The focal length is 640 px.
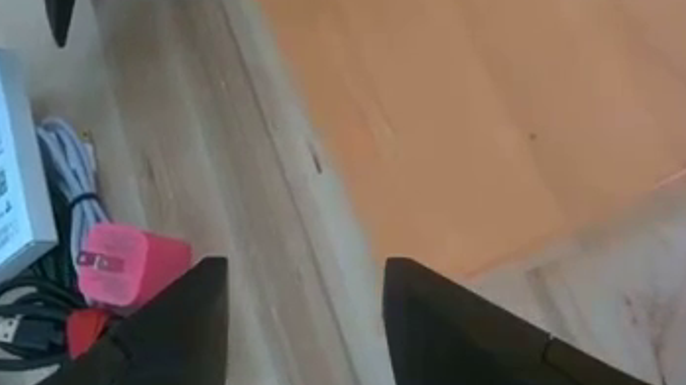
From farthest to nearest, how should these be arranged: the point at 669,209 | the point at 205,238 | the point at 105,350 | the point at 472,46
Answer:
the point at 205,238 > the point at 472,46 > the point at 669,209 > the point at 105,350

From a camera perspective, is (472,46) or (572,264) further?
(472,46)

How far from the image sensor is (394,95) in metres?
0.285

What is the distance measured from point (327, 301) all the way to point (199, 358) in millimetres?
204

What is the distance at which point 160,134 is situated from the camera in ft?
1.056

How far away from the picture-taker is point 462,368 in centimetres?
8.0

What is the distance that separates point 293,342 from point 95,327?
89mm

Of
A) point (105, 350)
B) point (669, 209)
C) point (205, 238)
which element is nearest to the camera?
point (105, 350)

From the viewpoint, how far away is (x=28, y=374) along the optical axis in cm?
31.9

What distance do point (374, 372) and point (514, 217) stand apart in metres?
0.083

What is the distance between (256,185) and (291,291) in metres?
0.052

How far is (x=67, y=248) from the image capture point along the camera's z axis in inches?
12.22

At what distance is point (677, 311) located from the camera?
0.239m

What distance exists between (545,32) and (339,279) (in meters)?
0.132

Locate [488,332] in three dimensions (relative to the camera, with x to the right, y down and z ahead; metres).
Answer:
(0.017, 0.017, 0.081)

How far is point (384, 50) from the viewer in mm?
291

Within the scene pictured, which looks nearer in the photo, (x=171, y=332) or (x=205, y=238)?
(x=171, y=332)

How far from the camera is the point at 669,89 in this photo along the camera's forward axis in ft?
0.828

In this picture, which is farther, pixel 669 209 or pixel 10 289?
pixel 10 289

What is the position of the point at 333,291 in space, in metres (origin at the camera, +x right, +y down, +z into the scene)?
(-0.005, 0.042, 0.278)

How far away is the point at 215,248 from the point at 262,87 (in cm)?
8.1

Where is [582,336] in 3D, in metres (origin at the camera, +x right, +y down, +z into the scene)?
(0.085, 0.052, 0.246)

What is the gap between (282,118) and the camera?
30.1 centimetres
